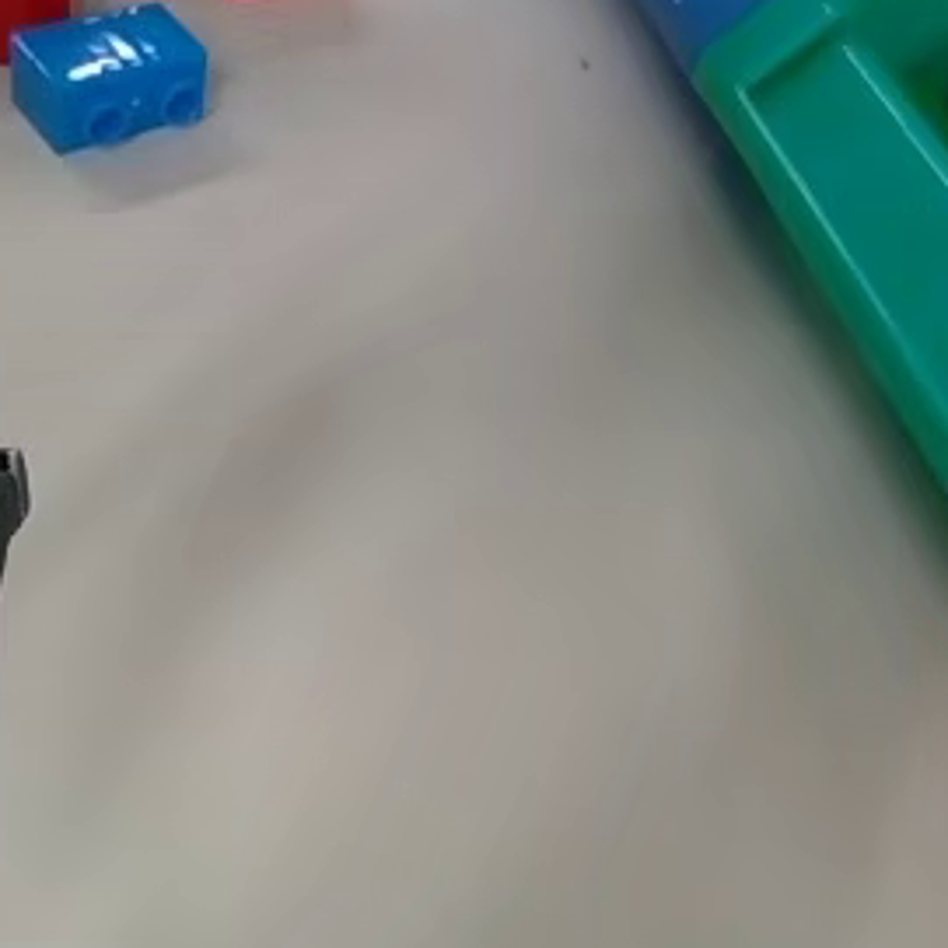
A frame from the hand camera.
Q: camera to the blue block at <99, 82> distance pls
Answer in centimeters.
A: About 25.7cm.
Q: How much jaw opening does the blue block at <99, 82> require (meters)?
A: About 0.025m.
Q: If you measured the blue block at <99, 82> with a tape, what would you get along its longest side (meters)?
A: About 0.037m.
